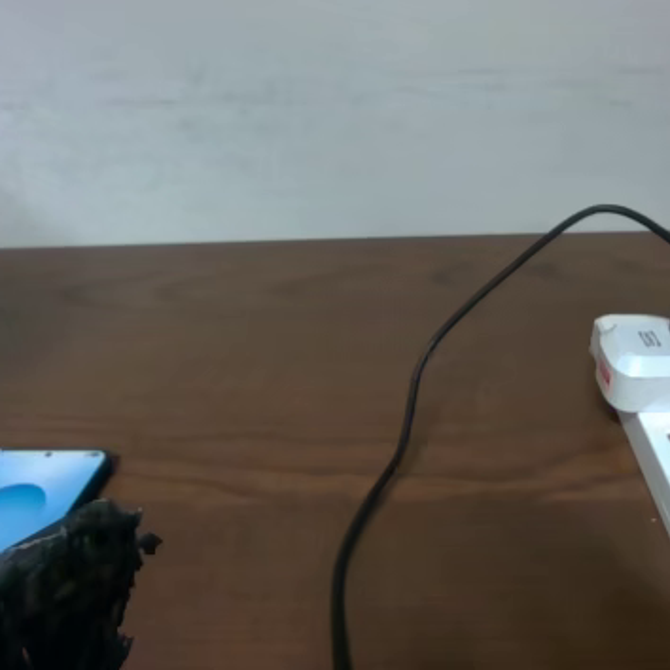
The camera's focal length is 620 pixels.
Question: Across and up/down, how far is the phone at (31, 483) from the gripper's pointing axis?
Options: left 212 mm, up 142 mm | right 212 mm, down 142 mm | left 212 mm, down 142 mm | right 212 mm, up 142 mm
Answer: left 212 mm, down 142 mm

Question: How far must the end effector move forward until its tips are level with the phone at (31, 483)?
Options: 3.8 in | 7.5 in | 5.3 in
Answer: 7.5 in

